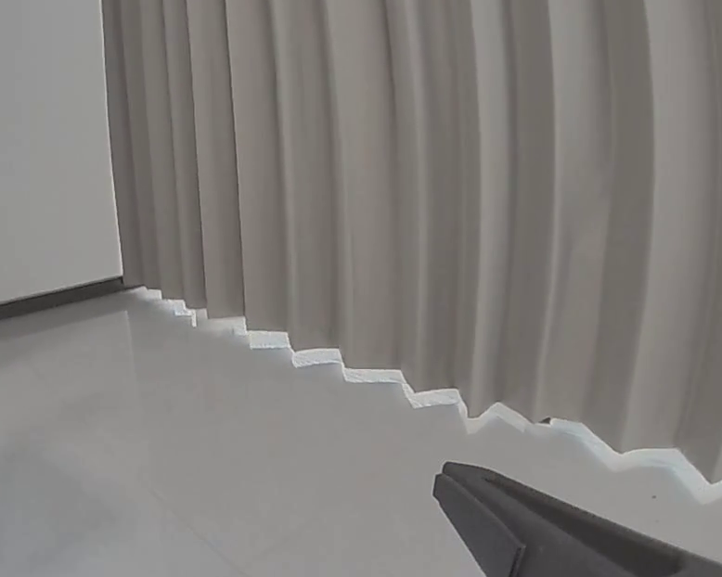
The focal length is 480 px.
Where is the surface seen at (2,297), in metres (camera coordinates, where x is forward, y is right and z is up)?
(1.786, -1.607, -0.075)

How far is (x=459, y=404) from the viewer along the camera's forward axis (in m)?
1.351

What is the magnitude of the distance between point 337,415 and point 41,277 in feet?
5.257

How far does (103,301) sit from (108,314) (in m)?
0.252

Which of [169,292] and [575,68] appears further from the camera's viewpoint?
[169,292]

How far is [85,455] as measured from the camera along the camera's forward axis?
39.67 inches

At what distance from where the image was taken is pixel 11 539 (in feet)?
2.317

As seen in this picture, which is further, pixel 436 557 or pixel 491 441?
pixel 491 441

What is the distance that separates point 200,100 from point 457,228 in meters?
1.048

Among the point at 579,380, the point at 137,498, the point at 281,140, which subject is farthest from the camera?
the point at 281,140

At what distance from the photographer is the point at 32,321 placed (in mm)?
1842

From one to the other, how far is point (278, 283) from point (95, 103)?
1354mm

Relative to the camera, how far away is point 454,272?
4.172ft

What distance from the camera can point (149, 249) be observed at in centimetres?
211.8

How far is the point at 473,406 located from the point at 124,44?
2.032 meters

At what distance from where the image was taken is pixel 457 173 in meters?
1.182

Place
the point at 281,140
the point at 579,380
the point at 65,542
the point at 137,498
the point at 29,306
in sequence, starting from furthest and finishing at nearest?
the point at 29,306
the point at 281,140
the point at 579,380
the point at 137,498
the point at 65,542

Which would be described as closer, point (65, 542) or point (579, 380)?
point (65, 542)

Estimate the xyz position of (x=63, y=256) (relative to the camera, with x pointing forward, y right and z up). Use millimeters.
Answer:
(1998, -1404, 134)

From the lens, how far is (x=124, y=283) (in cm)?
229.6

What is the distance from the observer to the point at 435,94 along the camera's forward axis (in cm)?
114.4

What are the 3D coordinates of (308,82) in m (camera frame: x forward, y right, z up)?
(1.366, -0.135, 0.613)

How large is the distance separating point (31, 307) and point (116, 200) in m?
0.692
